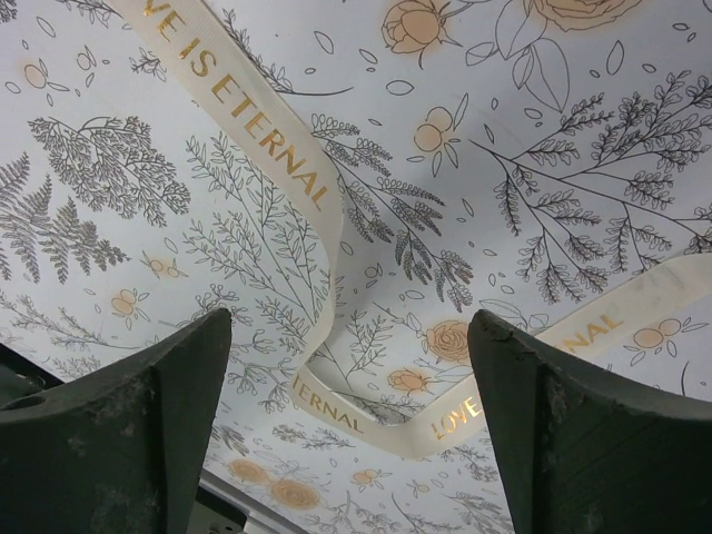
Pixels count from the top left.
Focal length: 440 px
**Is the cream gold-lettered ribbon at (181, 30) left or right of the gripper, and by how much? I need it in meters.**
left: 0.060 meters

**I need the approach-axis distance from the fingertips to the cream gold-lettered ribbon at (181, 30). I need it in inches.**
3.5 inches

